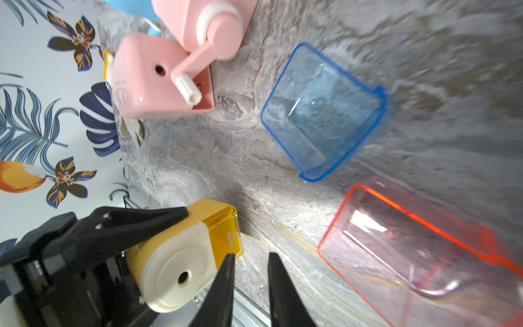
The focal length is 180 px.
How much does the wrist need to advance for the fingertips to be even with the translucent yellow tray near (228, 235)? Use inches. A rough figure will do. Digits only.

2

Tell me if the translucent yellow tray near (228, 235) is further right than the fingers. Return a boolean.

false

